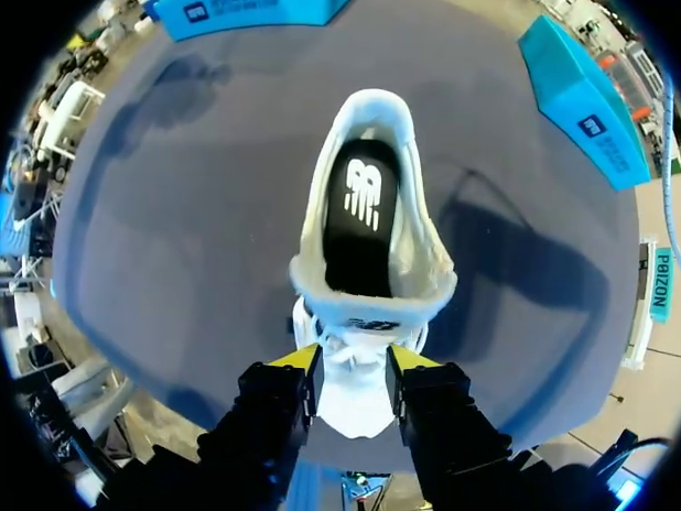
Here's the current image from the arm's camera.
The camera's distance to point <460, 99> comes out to 23.9 cm.
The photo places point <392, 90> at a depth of 23.7 cm.
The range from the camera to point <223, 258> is 22.8 cm.
